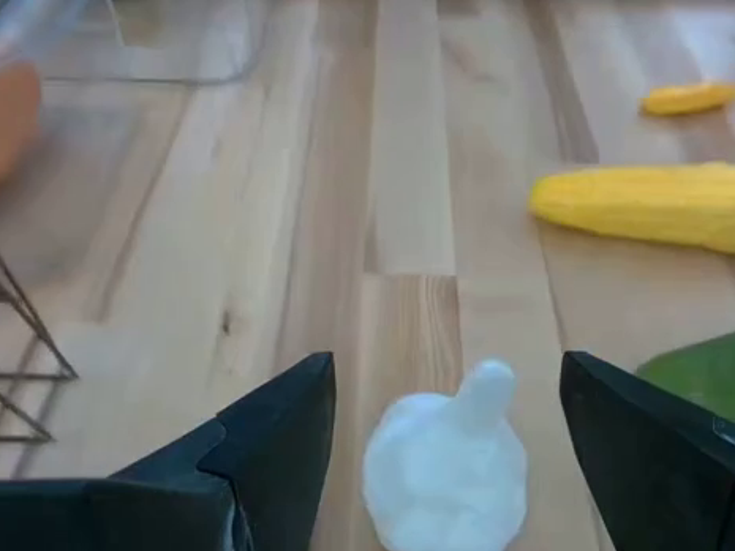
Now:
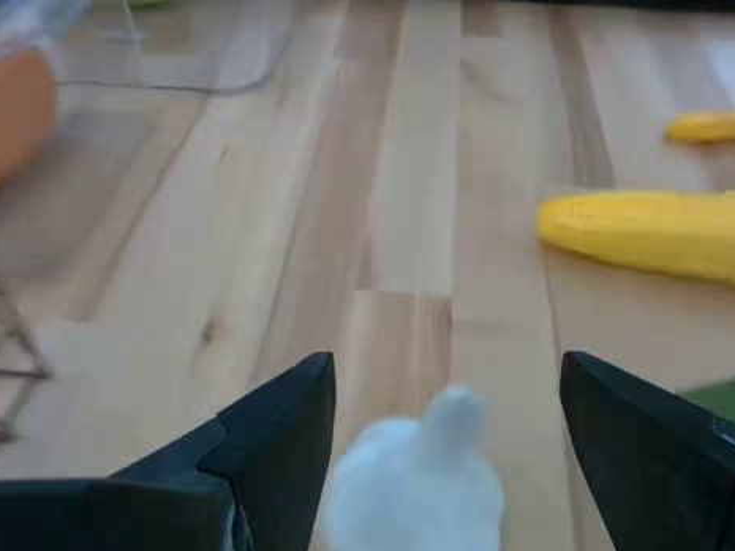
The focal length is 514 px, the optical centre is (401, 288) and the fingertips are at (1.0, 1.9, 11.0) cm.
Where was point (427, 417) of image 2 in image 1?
[459, 389]
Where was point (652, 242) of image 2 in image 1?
[638, 214]
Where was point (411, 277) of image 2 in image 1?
[416, 258]
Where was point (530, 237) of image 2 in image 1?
[525, 215]
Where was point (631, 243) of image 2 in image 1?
[619, 217]
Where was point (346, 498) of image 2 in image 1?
[383, 471]
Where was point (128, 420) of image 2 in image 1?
[156, 416]
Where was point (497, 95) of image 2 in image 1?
[479, 75]
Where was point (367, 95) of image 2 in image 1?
[351, 82]
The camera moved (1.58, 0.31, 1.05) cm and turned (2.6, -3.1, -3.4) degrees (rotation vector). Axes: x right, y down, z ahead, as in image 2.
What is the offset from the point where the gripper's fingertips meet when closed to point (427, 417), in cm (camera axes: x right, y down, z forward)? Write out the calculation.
Match in image 1: (459, 389)
Lens distortion: small
Without the rotation = (459, 389) rotated by (-2.6, 3.1, 3.4) degrees = (481, 418)
Disparity in x = 481 - 427 = 54 px
Pixels from centre = 481 - 401 = 80 px
Depth = (focal length · move right - pixels from centre · move ahead) / disparity = (514 · 1.58 - 80 · 1.05) / 54 = (812.12 - 84) / 54 = 728.12 / 54 = 13.5 cm
Right of the camera = (x - centre x) · depth / focal length = (427 - 401) · 13.5 / 514 = 0.7 cm
Down from the camera = (y - centre y) · depth / focal length = (417 - 288) · 13.5 / 514 = 3.4 cm
From the fingertips = (right, down, depth) - fingertips = (0.7, 3.4, 13.5) - (1.0, 1.9, 11.0) = (-0.3, 1.5, 2.5) cm
Between the fingers? no
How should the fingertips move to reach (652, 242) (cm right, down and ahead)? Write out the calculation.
Match in image 1: (638, 214)
Lens distortion: small
Without the rotation = (638, 214) rotated by (-2.6, 3.1, 3.4) degrees = (675, 251)
Disparity in x = 675 - 652 = 23 px
Pixels from centre = 675 - 401 = 274 px
Depth = (focal length · move right - pixels from centre · move ahead) / disparity = (514 · 1.58 - 274 · 1.05) / 23 = (812.12 - 287.7) / 23 = 524.42 / 23 = 22.8 cm
Right of the camera = (x - centre x) · depth / focal length = (652 - 401) · 22.8 / 514 = 11.1 cm
Down from the camera = (y - centre y) · depth / focal length = (242 - 288) · 22.8 / 514 = -2.0 cm
From the fingertips = (right, down, depth) - fingertips = (11.1, -2.0, 22.8) - (1.0, 1.9, 11.0) = (10.1, -3.9, 11.8) cm
Between the fingers? no
